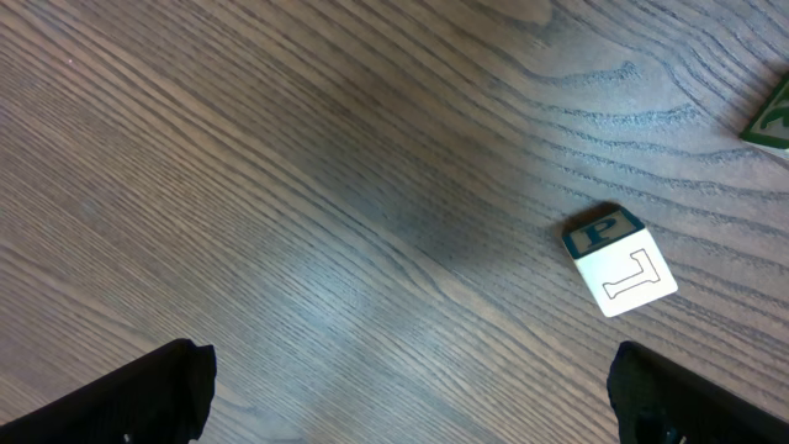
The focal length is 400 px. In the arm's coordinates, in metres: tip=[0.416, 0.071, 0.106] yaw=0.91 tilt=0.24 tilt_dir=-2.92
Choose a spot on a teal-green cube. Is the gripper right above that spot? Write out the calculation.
Teal-green cube: pixel (766, 133)
Spot straight below the gripper: (435, 224)
Gap right in the picture ≈ 0.122 m
Gap up in the picture ≈ 0.048 m
Picture right, in the arm's axes = (cos(yaw), sin(yaw)) = (cos(0.91), sin(0.91)) = (0.614, 0.790)
Picture up, in the arm's axes = (-sin(yaw), cos(yaw)) = (-0.790, 0.614)
Move = gap right * picture right + gap up * picture up = 0.122 * (0.614, 0.790) + 0.048 * (-0.790, 0.614) = (0.037, 0.126) m
Target = tip + move = (0.416, 0.071) + (0.037, 0.126) = (0.453, 0.197) m
Length of the move = sqrt(0.037^2 + 0.126^2) = 0.131 m
Lined up (within 0.02 m)? 0.131 >= 0.02, so no
